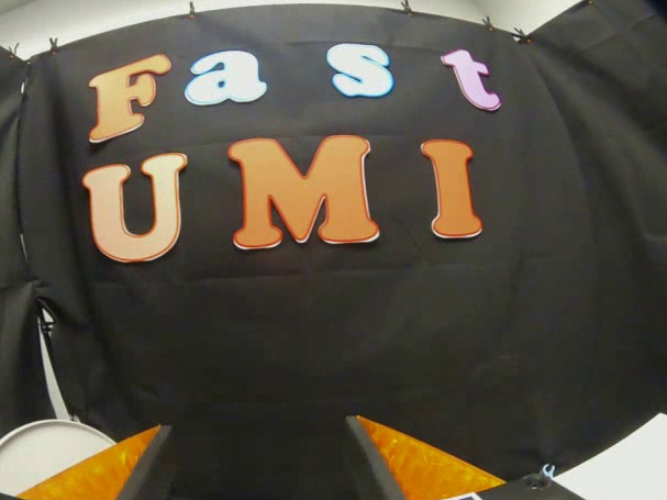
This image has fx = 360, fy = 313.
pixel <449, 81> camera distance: 114.3 cm
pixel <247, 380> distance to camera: 101.6 cm
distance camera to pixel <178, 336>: 100.6 cm
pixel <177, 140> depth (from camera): 101.0 cm
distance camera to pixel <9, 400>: 69.0 cm
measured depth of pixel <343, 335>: 102.8 cm
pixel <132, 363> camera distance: 100.9 cm
